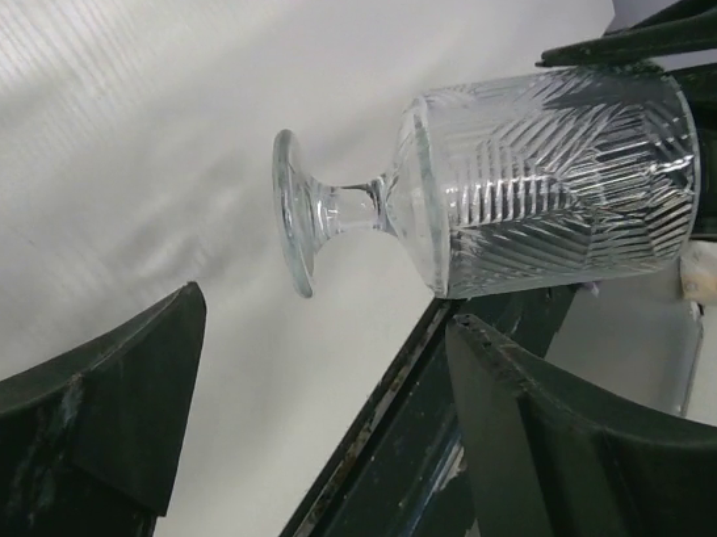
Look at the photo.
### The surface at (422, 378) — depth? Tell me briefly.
Around 0.333 m.

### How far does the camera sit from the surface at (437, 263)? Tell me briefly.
0.151 m from the camera.

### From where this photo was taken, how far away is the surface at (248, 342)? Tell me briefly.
0.235 m from the camera.

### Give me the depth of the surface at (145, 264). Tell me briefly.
The camera is 0.200 m from the surface at (145, 264).

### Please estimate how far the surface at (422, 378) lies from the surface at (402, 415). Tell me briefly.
Around 0.028 m, point to point.

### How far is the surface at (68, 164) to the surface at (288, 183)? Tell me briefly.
About 0.087 m.

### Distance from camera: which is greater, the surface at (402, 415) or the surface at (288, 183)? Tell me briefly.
The surface at (402, 415) is farther.

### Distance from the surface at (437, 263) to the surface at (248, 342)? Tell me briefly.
I get 0.117 m.

